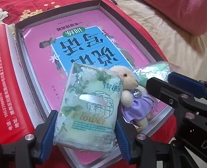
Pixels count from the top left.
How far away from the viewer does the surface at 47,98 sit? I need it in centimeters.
Estimated at 17.8 centimeters.
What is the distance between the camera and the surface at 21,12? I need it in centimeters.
About 25.7 centimeters.
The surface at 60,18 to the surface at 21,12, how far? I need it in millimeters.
approx 143 millimeters
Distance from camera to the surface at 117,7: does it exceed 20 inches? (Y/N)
N
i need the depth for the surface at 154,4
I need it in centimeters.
Roughly 37.4 centimeters from the viewpoint.
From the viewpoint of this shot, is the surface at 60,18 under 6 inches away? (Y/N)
N
